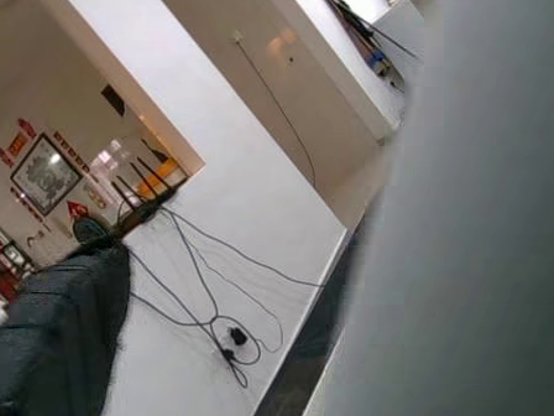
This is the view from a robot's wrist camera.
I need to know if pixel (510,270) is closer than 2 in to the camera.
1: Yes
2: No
2
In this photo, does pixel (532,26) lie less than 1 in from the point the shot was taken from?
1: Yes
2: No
2
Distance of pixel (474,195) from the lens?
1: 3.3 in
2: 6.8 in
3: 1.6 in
1
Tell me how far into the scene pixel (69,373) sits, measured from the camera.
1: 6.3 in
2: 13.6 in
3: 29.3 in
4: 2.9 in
4
